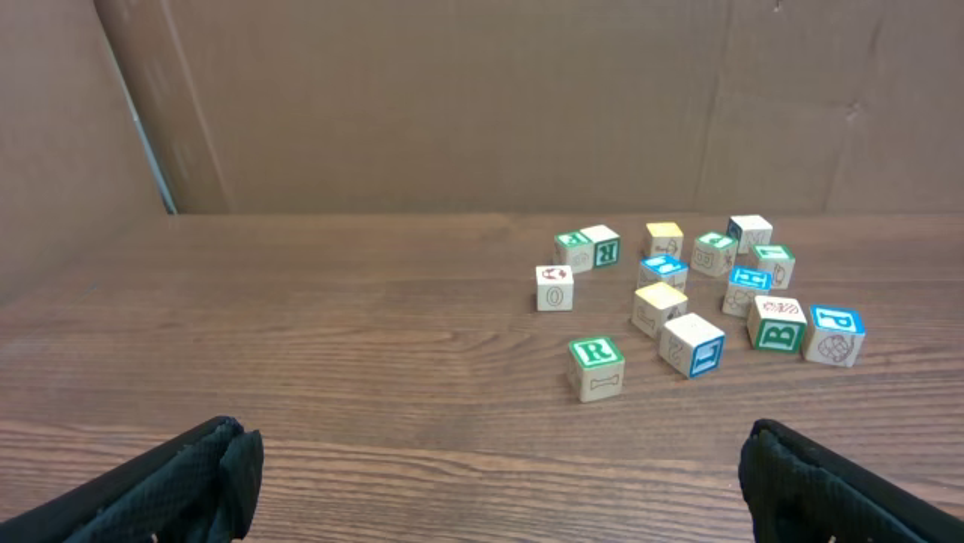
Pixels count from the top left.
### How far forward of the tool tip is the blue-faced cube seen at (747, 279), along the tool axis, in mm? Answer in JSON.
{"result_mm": 284}

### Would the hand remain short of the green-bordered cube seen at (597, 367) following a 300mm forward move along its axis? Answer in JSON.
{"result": false}

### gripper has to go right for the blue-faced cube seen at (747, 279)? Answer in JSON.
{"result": true}

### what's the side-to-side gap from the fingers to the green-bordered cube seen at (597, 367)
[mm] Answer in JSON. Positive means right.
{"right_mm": 75}

